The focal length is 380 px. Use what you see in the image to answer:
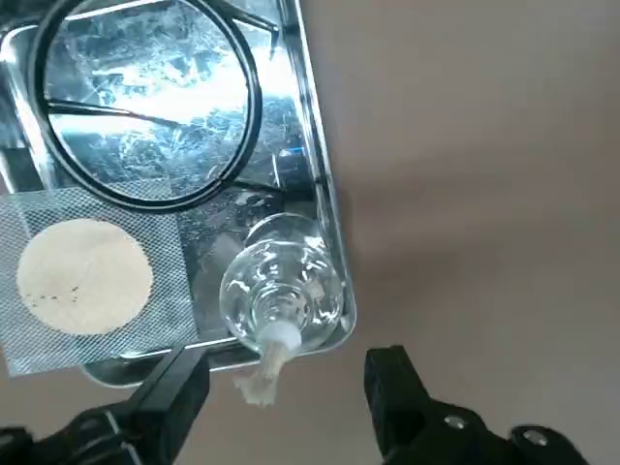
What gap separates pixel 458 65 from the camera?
0.245 metres

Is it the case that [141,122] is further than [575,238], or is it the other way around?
[575,238]

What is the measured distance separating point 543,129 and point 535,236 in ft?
0.252

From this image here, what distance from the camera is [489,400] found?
30.9 cm

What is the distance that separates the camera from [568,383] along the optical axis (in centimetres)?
30.7

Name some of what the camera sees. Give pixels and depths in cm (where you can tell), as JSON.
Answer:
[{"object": "clear glass burner", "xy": [281, 291]}, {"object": "tray", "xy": [315, 185], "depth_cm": 25.9}, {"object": "grey square mesh", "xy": [93, 281]}, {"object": "dark wire stand", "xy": [145, 103]}]

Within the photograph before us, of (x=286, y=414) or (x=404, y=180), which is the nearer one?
(x=404, y=180)

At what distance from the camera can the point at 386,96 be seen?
24.9 cm

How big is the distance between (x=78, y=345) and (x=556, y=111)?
14.57 inches

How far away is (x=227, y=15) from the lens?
0.760ft

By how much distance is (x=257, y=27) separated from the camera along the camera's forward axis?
0.234 m

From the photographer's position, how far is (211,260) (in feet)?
0.892

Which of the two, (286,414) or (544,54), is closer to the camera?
(544,54)

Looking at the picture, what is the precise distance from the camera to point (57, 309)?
0.254 meters

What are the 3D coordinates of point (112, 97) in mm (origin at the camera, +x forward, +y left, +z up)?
(243, 131, 91)

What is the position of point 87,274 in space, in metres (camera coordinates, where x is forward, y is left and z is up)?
(0.254, 0.154, -0.026)

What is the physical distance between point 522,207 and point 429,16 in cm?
14.6

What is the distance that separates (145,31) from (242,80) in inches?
2.62
